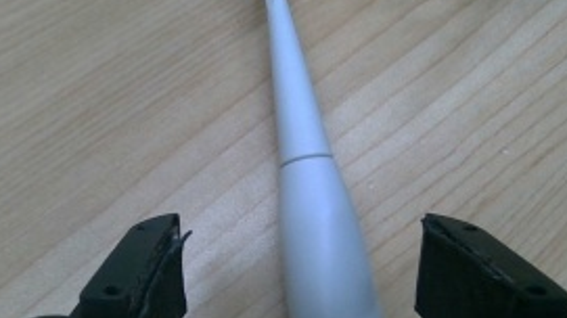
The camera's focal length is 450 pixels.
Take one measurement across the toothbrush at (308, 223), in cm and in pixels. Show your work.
Actual size ≈ 2.2 cm
Edge pixels: (281, 229), (355, 215)
Size in the image = sqrt((355 - 281)^2 + (229 - 215)^2) = 75 px
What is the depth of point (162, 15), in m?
0.15
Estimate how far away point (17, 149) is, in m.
0.15
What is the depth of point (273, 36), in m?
0.15
